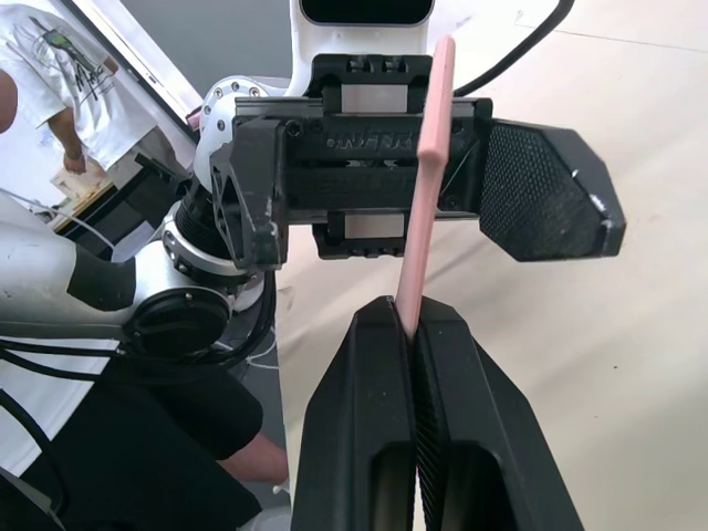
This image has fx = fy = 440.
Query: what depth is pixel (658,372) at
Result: approx. 18.2 cm
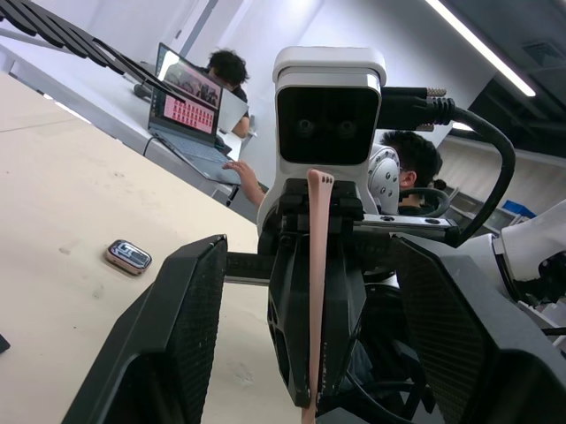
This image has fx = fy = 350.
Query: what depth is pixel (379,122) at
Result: approx. 15.8 cm
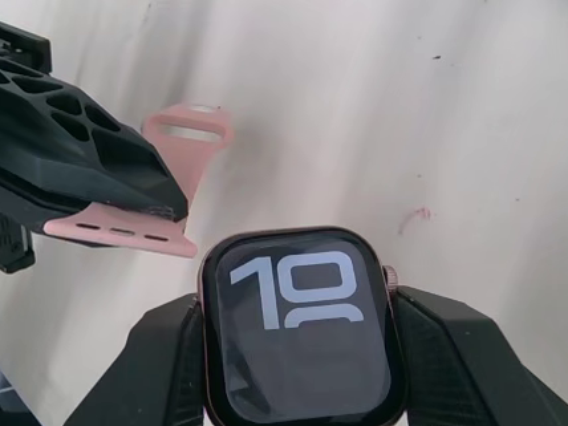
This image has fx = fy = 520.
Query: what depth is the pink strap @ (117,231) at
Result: approx. 11.6 cm
